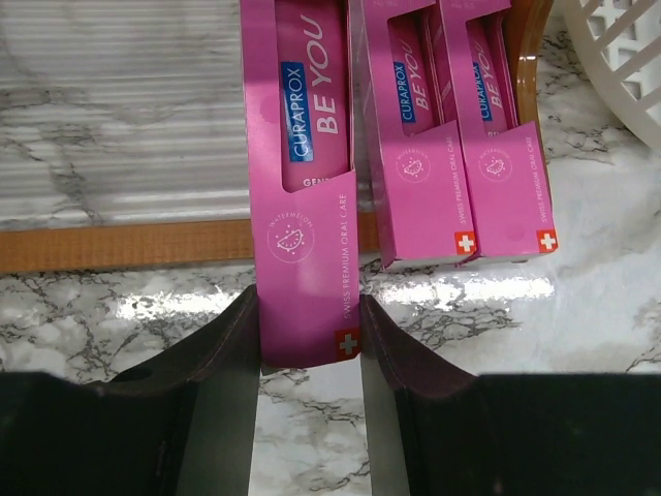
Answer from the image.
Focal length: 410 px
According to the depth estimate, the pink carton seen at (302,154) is 130 millimeters from the camera.
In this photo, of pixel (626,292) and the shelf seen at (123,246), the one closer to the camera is the shelf seen at (123,246).
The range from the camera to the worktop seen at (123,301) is 215 millimeters.
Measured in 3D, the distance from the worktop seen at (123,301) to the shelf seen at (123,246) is 36 millimeters.
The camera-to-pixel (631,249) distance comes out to 242 millimeters.
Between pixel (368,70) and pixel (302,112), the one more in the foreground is pixel (302,112).
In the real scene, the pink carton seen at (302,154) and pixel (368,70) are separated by 82 millimeters, point to point.
